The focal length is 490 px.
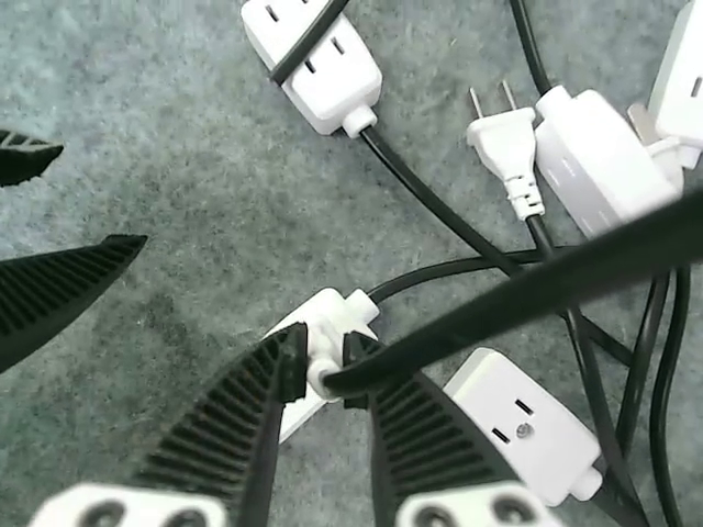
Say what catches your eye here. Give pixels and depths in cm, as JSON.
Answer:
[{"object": "small white plug", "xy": [331, 318], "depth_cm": 15.8}, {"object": "loose two-prong plug", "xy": [504, 136], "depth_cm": 17.3}, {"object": "white outlet block", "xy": [604, 154], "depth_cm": 16.0}]

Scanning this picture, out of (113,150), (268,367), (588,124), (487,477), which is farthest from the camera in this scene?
(113,150)

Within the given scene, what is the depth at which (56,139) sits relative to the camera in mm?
182

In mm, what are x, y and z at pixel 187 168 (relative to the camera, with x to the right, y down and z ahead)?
(-64, -35, 182)

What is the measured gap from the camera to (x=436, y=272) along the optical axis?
178mm

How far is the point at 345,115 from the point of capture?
16.7cm

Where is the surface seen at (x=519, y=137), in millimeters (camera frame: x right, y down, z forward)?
(54, -44, 172)

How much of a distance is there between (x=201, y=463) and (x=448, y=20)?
173 millimetres

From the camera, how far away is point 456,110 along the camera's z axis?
18.5cm

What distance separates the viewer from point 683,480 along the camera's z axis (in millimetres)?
177

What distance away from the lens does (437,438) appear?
0.091m

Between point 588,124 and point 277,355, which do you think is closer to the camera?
point 277,355

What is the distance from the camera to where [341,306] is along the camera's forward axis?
16.1 cm

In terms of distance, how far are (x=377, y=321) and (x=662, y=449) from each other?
4.36 inches

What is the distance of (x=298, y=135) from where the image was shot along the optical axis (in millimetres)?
184

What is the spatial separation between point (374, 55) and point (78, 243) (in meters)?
0.128

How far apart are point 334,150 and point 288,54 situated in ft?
0.121

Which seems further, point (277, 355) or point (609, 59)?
point (609, 59)
